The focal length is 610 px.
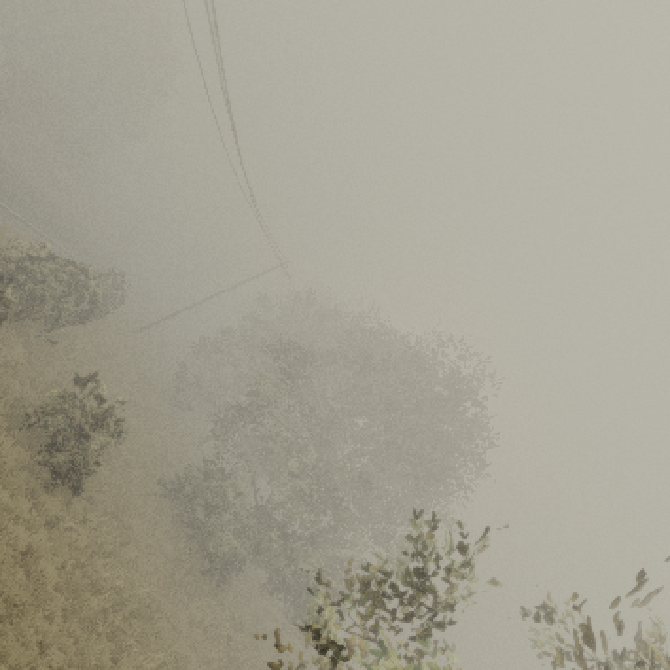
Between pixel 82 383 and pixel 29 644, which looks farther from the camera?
pixel 82 383

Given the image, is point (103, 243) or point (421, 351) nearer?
point (421, 351)

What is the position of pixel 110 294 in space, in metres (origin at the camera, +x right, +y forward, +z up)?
(-11.82, 31.36, 2.14)

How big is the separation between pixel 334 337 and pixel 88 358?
17.0m

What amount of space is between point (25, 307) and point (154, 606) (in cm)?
1118

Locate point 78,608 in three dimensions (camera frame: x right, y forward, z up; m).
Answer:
(-6.06, 14.08, -6.42)

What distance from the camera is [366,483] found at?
2534cm

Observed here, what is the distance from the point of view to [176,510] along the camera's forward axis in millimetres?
25580

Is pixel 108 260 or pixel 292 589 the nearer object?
pixel 292 589

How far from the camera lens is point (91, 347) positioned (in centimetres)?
2890

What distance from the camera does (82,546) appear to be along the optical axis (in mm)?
15867

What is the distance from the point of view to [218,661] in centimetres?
1997

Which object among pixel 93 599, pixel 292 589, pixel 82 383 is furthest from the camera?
pixel 292 589

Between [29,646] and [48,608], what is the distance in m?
1.21

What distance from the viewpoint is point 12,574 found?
39.3ft

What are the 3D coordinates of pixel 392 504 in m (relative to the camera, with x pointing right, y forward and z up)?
(2.66, 28.81, -8.01)

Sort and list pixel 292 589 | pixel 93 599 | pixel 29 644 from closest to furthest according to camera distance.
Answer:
pixel 29 644 → pixel 93 599 → pixel 292 589
